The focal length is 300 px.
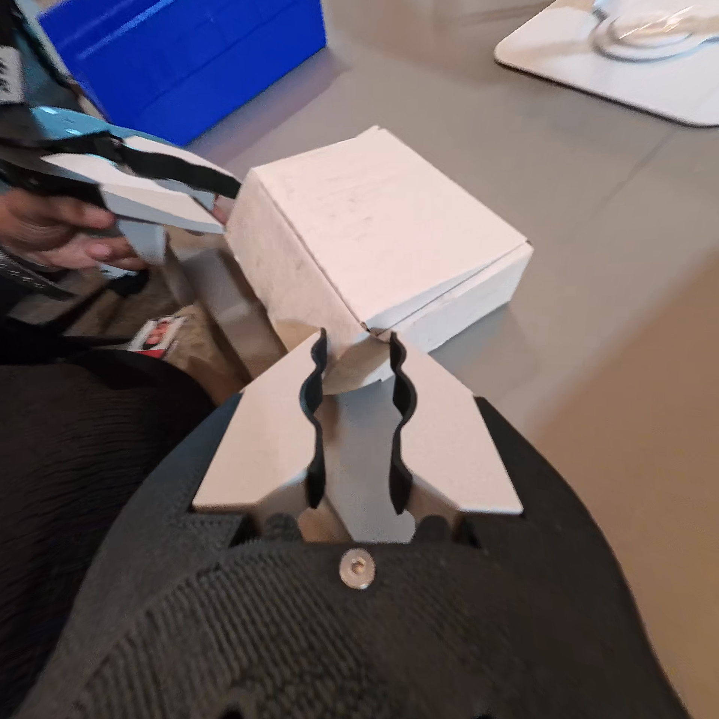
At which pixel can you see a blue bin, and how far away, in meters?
(187, 58), 0.319 meters

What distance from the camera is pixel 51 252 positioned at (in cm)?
23.8

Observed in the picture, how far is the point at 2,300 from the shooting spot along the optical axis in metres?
0.256

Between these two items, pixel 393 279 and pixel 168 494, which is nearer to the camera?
pixel 168 494

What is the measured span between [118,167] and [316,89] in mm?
246

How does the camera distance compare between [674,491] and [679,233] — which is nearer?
[674,491]

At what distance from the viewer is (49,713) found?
0.128 feet

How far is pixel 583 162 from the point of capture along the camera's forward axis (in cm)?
24.0

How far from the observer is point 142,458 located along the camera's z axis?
215mm

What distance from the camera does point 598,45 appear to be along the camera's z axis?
278 mm

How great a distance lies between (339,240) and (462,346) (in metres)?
0.105

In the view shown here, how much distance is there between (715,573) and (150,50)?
56.9 centimetres

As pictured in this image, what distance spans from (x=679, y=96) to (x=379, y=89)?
0.268m

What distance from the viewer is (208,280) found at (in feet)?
0.905

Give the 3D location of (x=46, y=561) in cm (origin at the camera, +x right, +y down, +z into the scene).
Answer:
(-16.2, 10.5, 15.7)

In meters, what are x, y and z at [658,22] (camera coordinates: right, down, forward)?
(0.263, -0.297, 0.266)

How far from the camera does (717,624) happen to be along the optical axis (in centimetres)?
13.1
